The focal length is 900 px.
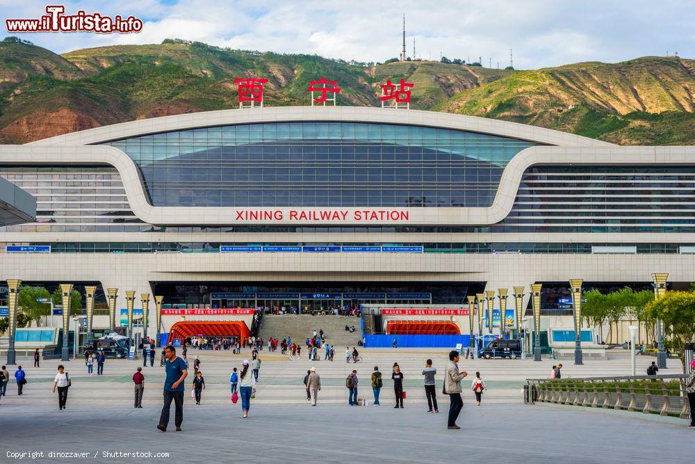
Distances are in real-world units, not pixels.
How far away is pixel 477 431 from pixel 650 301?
35.8 metres

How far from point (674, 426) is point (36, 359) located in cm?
5020

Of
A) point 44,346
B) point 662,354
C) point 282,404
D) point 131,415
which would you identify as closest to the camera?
point 131,415

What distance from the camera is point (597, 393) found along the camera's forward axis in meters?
27.3

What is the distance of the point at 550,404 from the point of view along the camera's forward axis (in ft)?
103

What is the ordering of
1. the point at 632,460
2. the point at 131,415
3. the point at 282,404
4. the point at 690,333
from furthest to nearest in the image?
1. the point at 690,333
2. the point at 282,404
3. the point at 131,415
4. the point at 632,460

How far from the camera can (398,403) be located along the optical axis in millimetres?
31016

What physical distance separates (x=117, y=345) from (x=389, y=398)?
42007mm

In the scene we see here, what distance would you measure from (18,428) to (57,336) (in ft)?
190

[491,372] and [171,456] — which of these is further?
[491,372]

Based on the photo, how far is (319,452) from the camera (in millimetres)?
15047

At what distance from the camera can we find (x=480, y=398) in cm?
3316

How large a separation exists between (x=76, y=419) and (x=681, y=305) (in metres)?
35.0

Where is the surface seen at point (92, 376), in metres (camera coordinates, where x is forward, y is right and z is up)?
(49.12, -13.96, -7.90)

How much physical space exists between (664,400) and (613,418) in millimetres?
1393

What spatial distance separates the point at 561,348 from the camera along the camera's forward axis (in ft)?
253

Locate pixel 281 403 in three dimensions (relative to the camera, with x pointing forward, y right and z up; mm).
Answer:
(33500, -2449, -6400)

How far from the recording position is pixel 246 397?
81.4ft

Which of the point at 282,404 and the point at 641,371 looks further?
the point at 641,371

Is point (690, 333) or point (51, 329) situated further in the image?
point (51, 329)

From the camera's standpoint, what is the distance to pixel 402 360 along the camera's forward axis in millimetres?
67938

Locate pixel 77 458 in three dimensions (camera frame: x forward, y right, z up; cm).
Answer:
(1407, -423, -354)

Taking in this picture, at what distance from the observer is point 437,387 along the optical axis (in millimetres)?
42781
